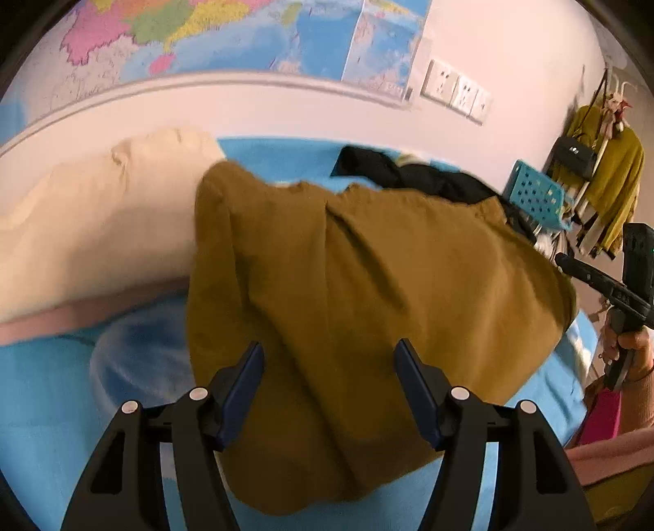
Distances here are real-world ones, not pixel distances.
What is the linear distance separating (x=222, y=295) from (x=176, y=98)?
0.979 ft

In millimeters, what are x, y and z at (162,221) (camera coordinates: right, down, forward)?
(-112, -37, 141)

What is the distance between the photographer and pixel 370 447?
0.10m

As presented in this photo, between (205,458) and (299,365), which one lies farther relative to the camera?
(299,365)

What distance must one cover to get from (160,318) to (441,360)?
18.7cm

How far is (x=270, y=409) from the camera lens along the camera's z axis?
0.351ft

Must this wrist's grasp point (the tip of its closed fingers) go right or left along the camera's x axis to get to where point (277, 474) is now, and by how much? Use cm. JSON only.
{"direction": "left", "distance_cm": 2.3}

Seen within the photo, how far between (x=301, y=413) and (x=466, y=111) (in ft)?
2.07

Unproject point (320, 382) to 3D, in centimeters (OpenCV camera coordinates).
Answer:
(-0.3, 5.1, 11.6)

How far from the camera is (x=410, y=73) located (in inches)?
12.57

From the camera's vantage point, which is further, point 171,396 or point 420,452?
point 171,396

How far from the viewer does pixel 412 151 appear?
18.14 inches

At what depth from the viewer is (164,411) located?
0.220 ft

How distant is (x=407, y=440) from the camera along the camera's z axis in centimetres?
9.9

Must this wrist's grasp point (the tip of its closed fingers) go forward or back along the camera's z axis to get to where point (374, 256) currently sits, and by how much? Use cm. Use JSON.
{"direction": "forward", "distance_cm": 4.3}

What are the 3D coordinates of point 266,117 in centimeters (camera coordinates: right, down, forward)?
(-9.1, -23.6, 31.0)

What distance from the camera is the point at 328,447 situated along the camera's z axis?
0.10 meters

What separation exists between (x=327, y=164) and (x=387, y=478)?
42.1 cm

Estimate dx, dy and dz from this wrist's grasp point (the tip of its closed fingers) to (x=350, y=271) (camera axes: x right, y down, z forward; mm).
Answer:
(15, -38, 34)

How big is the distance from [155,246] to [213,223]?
1.70 inches

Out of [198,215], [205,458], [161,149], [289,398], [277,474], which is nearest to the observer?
[205,458]

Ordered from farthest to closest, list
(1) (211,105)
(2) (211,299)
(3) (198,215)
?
1. (1) (211,105)
2. (3) (198,215)
3. (2) (211,299)

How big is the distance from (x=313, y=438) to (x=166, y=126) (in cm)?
38.6

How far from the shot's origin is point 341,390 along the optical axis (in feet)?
0.38

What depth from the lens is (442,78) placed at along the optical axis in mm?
339

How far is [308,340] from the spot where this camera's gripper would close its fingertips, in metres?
0.01

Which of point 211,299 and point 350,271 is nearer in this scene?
point 211,299
